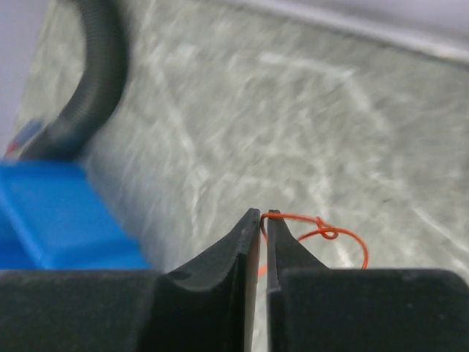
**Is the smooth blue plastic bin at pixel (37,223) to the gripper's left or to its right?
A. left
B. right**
A. left

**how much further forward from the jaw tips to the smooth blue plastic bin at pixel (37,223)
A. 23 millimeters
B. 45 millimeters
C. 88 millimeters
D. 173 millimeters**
C. 88 millimeters

